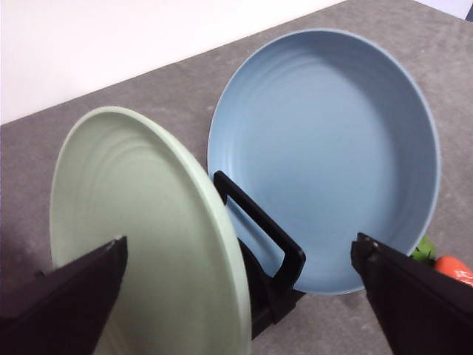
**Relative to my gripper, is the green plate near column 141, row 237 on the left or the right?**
Hmm, left.

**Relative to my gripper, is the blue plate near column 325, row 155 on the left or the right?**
Hmm, right.

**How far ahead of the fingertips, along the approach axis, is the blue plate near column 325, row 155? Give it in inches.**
5.5 inches from the fingertips.

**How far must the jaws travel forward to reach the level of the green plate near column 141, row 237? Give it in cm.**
6.5 centimeters along the approach axis.

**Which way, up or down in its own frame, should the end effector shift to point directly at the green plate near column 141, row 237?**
The gripper should go down.

